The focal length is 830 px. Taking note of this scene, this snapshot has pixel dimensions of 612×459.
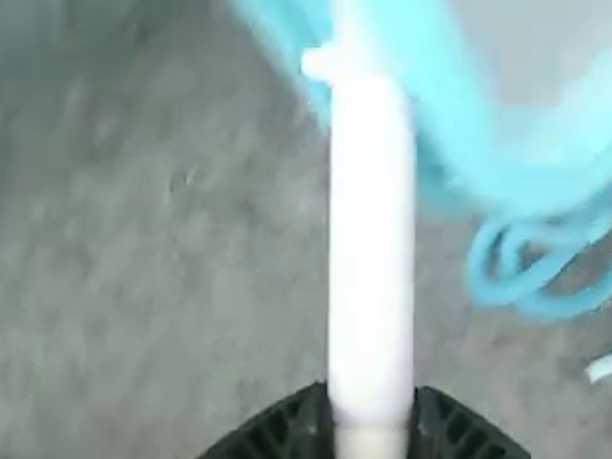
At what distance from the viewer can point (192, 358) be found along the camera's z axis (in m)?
0.25

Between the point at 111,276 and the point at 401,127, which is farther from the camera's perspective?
the point at 111,276

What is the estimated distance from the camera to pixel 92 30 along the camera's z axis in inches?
9.17

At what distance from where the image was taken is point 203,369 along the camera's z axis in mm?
254

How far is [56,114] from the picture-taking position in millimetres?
240

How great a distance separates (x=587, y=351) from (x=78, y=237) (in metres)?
0.15

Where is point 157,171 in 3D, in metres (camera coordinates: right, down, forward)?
(-0.041, -0.016, 0.241)

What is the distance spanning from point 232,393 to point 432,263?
0.07 metres

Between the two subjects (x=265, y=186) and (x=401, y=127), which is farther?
(x=265, y=186)

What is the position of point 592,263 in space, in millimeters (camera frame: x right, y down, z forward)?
(84, 10, 234)

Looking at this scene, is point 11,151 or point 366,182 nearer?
point 366,182

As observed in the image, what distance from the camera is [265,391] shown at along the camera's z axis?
0.25 metres

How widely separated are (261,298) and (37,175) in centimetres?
6.9

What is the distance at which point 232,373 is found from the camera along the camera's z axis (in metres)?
0.25

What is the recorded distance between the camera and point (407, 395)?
130 millimetres

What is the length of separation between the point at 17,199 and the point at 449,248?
0.398 feet

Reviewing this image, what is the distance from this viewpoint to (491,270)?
23.3cm

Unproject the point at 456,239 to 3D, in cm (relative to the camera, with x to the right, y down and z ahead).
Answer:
(4.3, 0.3, 23.6)

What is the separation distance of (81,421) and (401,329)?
0.537ft

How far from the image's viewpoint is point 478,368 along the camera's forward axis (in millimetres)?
245

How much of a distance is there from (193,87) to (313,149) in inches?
1.40
